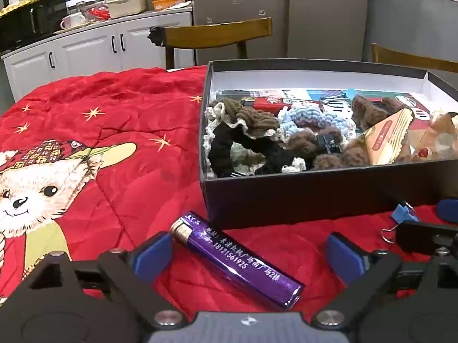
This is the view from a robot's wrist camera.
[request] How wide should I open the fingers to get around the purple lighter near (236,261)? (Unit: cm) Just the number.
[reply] 1.8
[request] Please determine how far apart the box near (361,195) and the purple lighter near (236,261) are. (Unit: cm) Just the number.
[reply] 8.5
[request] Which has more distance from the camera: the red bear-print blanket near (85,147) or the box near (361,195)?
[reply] red bear-print blanket
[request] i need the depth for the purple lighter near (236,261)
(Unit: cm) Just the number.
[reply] 13.9
